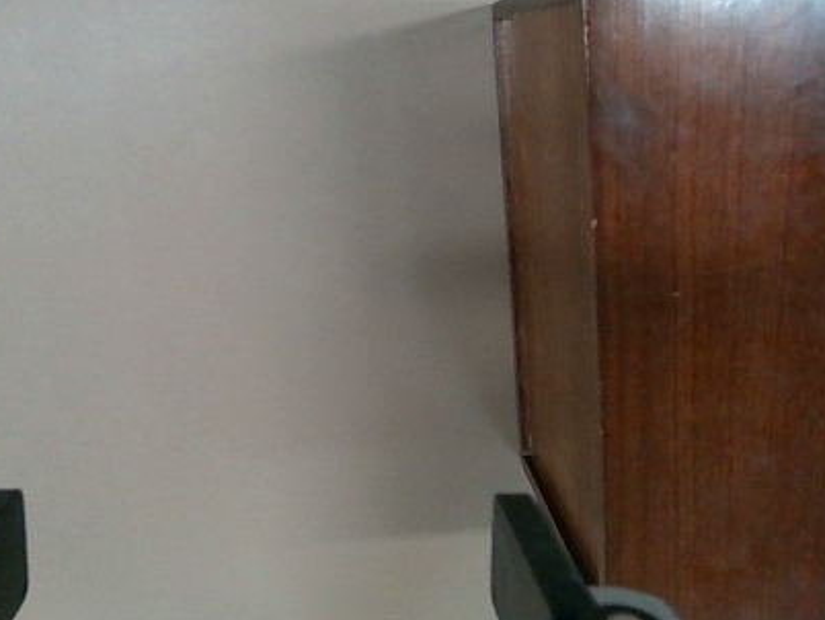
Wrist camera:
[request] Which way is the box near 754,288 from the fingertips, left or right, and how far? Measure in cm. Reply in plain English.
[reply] Laterally, the box near 754,288 lies away from the gripper tips by 22.0 centimeters to the right.
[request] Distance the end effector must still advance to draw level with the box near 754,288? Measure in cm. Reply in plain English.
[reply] Counting only the direction the gripper points, the box near 754,288 is ahead of the jaw tips by 21.1 centimeters.
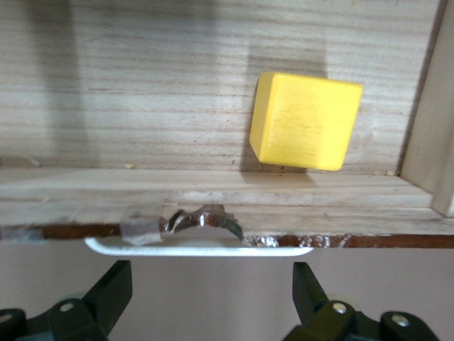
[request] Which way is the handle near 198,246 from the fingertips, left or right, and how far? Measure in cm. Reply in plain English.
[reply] Laterally, the handle near 198,246 lies away from the gripper tips by 1.7 centimeters to the left.
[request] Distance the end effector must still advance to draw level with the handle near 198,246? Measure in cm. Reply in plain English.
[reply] Counting only the direction the gripper points, the handle near 198,246 is ahead of the jaw tips by 7.7 centimeters.
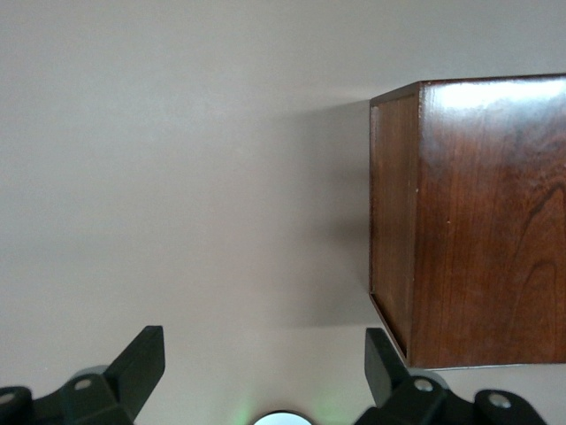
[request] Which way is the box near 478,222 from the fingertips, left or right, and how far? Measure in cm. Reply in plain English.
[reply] Laterally, the box lies away from the gripper tips by 22.7 centimeters to the right.
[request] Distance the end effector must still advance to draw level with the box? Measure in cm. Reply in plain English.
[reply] Counting only the direction the gripper points, the box is ahead of the jaw tips by 22.5 centimeters.
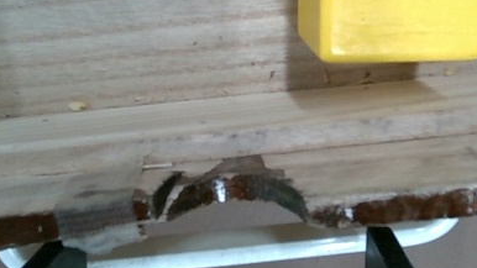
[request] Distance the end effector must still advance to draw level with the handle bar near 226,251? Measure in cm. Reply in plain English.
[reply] Counting only the direction the gripper points, the handle bar near 226,251 is ahead of the jaw tips by 2.7 centimeters.
